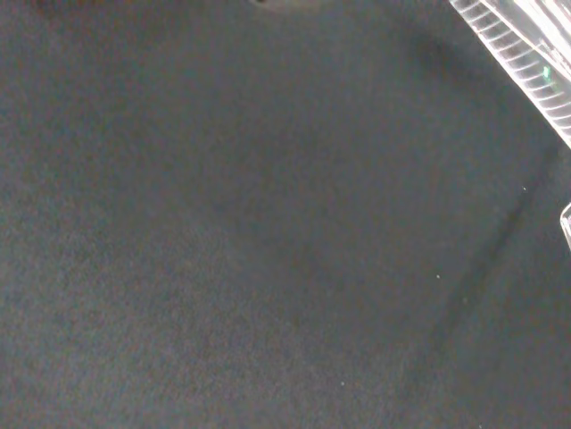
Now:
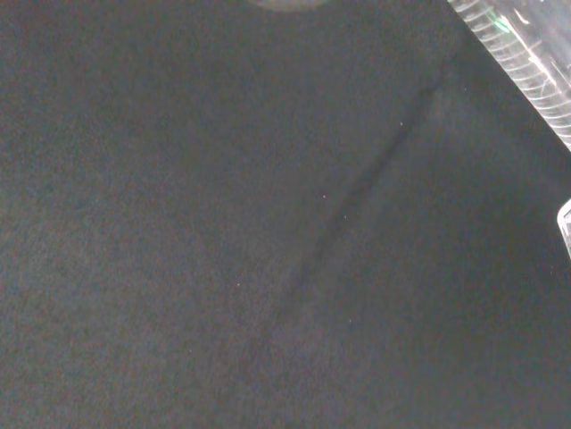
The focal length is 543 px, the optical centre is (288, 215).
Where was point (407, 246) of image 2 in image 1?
[544, 333]
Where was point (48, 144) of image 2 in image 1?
[136, 233]
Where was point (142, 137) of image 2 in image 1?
[232, 220]
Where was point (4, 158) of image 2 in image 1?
[92, 250]
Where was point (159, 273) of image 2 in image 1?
[253, 372]
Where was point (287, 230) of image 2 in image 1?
[396, 317]
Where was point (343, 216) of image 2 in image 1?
[462, 299]
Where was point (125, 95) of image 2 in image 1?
[214, 177]
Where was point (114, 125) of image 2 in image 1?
[203, 209]
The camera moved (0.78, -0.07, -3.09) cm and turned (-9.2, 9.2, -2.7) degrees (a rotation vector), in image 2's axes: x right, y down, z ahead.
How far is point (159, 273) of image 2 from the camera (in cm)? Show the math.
In image 1: (253, 372)
Lens distortion: small
Without the rotation = (253, 372) rotated by (9.2, -9.2, 2.7) degrees = (161, 280)
Shift in y = 280 − 273 = 7 px, too small to triangulate
Depth ≈ 28.2 cm
